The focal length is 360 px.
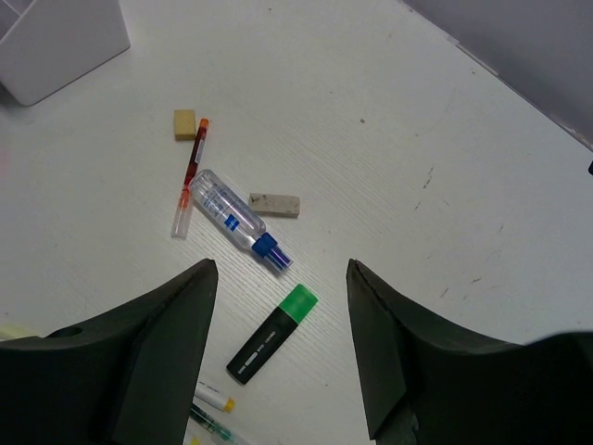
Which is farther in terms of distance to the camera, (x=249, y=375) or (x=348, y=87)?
(x=348, y=87)

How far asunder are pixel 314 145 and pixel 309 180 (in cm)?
4.8

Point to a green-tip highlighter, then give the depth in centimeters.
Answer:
(271, 335), 33.9 centimeters

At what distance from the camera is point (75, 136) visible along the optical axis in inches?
15.26

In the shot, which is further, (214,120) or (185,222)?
(214,120)

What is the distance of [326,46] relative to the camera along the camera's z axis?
490mm

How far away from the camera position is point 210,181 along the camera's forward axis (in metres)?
0.371

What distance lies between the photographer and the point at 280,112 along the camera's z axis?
1.449 feet

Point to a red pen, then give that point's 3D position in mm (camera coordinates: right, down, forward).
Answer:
(190, 176), at (-114, -55, 389)

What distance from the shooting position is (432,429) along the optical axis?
66 mm

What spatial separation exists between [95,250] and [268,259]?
16.8cm

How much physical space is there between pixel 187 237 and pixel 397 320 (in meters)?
0.316

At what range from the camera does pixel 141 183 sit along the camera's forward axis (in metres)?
0.383

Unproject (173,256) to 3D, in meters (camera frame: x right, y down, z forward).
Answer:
(-0.123, 0.028, 0.362)

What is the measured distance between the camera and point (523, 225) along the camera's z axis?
0.447 meters

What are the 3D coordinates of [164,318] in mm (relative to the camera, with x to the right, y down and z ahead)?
(-34, 23, 92)

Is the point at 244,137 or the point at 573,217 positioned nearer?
the point at 244,137

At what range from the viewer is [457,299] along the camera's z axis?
0.398 m

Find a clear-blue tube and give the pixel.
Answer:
(236, 219)

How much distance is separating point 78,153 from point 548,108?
0.642 metres
